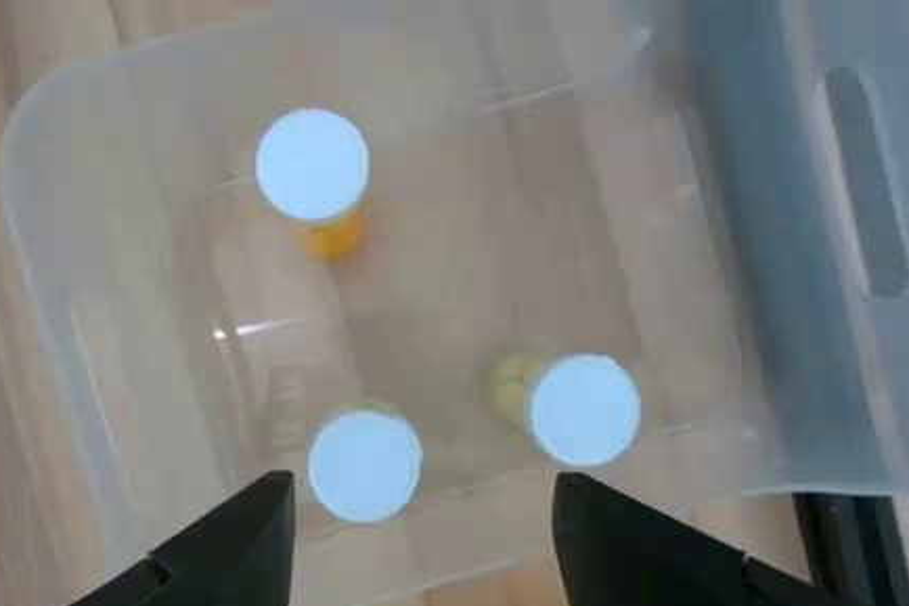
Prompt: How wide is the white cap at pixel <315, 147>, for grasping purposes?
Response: About 2.5 cm

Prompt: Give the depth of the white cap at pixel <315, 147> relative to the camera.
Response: About 15.4 cm

